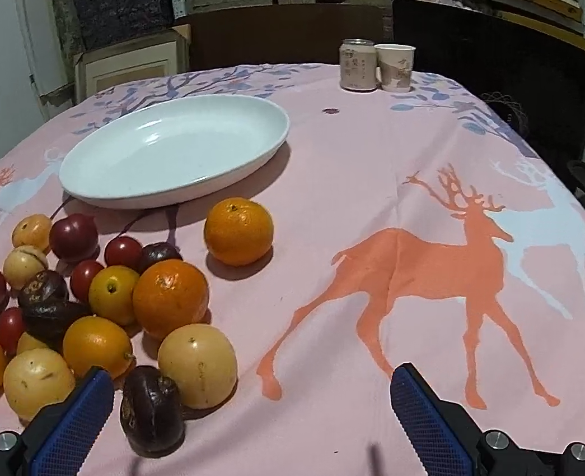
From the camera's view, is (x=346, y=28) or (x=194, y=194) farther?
(x=346, y=28)

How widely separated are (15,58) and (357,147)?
1641 mm

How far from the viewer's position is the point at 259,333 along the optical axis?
0.185 meters

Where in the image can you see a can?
[357,64]

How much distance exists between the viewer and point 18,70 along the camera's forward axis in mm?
1073

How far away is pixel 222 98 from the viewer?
1.426ft

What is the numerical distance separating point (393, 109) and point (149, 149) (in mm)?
349

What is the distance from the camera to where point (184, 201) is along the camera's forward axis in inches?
11.29

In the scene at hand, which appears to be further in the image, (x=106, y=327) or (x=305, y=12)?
(x=305, y=12)

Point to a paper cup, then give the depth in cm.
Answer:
(394, 67), 53.1 cm

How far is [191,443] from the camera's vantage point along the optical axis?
132 millimetres

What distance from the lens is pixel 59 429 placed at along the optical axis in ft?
0.202

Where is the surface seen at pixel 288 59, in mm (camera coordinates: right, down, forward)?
(1, -764, 1333)

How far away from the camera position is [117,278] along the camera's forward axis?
0.179m

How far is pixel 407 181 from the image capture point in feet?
0.982

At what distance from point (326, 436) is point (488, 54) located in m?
1.498

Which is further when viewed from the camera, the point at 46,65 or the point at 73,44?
the point at 73,44

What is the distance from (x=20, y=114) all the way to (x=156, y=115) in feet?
4.395

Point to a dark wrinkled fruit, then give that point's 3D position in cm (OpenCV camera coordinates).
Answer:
[151, 410], at (-5.6, 7.0, 11.9)

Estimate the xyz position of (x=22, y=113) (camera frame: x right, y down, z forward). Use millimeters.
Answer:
(-1219, -624, 1162)
